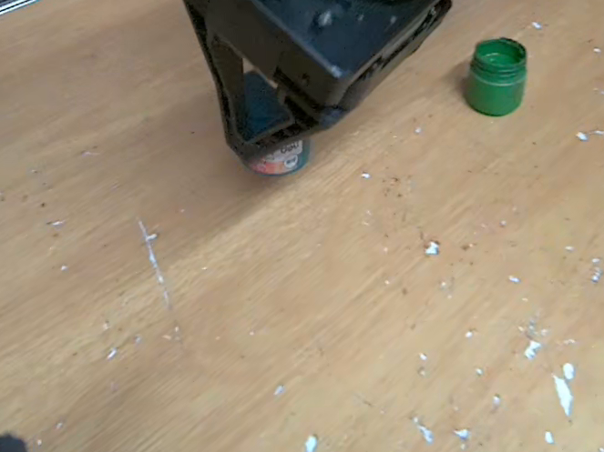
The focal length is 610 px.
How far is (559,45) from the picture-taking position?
39.6cm

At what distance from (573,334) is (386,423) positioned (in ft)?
0.290

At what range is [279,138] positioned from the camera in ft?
0.783

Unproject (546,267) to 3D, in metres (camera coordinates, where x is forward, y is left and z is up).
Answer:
(0.290, -0.114, -0.016)

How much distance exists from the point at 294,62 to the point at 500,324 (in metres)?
0.160

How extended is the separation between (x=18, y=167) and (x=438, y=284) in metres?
0.247

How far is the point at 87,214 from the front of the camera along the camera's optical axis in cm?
33.4

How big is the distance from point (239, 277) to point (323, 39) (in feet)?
0.510

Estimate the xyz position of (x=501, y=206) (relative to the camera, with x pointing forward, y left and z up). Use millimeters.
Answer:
(314, -103, 11)

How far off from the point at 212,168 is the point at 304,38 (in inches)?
7.52

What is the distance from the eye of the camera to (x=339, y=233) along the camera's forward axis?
1.021 feet

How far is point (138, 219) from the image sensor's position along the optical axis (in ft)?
1.076

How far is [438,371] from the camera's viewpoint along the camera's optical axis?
0.865ft

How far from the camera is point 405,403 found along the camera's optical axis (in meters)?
0.256

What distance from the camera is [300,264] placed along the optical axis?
0.990 ft

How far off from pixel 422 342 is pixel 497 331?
0.033 m

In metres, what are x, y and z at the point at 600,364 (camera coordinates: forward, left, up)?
(0.259, -0.122, -0.051)

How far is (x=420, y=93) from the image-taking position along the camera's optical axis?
0.375 metres
